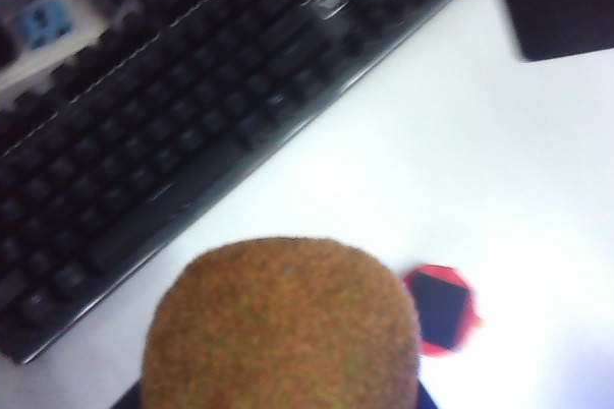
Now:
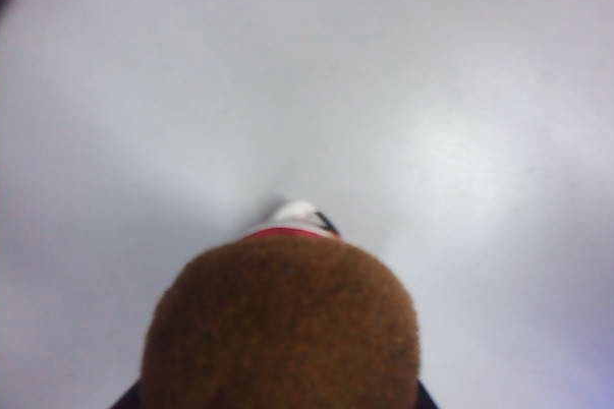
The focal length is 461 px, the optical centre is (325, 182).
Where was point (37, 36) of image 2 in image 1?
[317, 140]
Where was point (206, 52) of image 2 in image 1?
[401, 168]
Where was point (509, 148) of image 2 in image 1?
[563, 259]
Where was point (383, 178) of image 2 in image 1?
[486, 258]
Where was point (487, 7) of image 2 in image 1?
[558, 179]
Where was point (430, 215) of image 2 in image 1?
[511, 286]
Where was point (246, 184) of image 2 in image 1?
[408, 242]
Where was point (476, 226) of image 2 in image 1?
[538, 299]
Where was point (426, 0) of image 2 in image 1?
[524, 168]
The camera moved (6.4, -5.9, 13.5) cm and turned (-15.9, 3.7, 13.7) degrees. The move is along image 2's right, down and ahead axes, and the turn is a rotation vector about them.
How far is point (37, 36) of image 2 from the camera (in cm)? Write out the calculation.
In image 1: (317, 140)
Lens distortion: small
Without the rotation = (317, 140) rotated by (15.9, -3.7, -13.7) degrees = (259, 12)
Shift in x = 259 − 37 = 222 px
Pixels from centre = 259 − 325 = -66 px
Depth = (focal length × move right − pixels from centre × move ahead) ÷ shift = (461 × 6.4 − (-66) × 13.5) ÷ 222 = (2950.4 − (-891)) ÷ 222 = 3841.4 ÷ 222 = 17.3 cm
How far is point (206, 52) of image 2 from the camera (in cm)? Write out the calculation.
In image 1: (401, 168)
Lens distortion: small
Without the rotation = (401, 168) rotated by (15.9, -3.7, -13.7) degrees = (353, 22)
Shift in x = 353 − 206 = 147 px
Pixels from centre = 353 − 325 = 28 px
Depth = (focal length × move right − pixels from centre × move ahead) ÷ shift = (461 × 6.4 − 28 × 13.5) ÷ 147 = (2950.4 − 378) ÷ 147 = 2572.4 ÷ 147 = 17.5 cm
